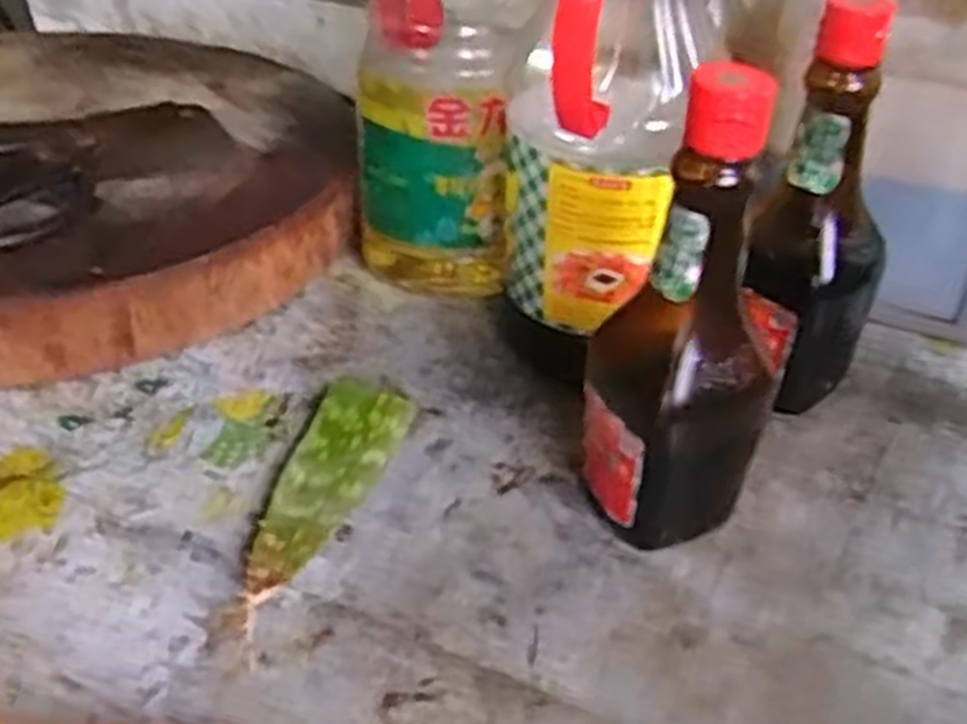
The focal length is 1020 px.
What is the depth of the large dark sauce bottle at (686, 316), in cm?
41.2
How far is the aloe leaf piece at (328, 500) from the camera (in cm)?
44.9
